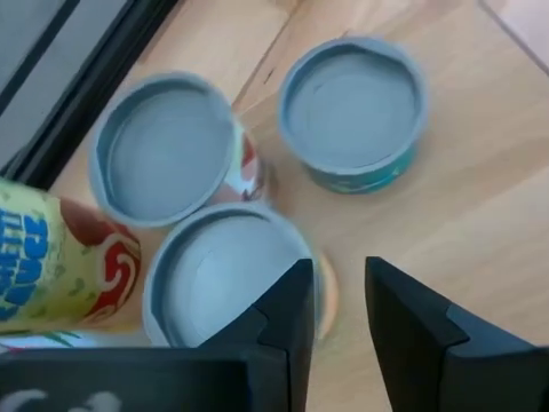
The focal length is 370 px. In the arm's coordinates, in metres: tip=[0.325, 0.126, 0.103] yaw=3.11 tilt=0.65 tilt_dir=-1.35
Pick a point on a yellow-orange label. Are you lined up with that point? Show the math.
Yellow-orange label: pixel (46, 254)
Spot straight below the gripper: (353, 291)
Error right in the image ~ -0.115 m
Error up in the image ~ 0.012 m
Image right, in the arm's axes = (cos(yaw), sin(yaw)) = (cos(3.11), sin(3.11)) = (-1.000, 0.032)
Image up, in the arm's axes = (-sin(yaw), cos(yaw)) = (-0.032, -1.000)
Move = error right * image right + error up * image up = -0.115 * (-1.000, 0.032) + 0.012 * (-0.032, -1.000) = (0.115, -0.016) m
New position = tip + move = (0.325, 0.126) + (0.115, -0.016) = (0.440, 0.110) m
Distance to move = sqrt(0.115**2 + (-0.016)**2) = 0.116 m
Lined up (within 0.02 m)? 0.116 >= 0.02, so no
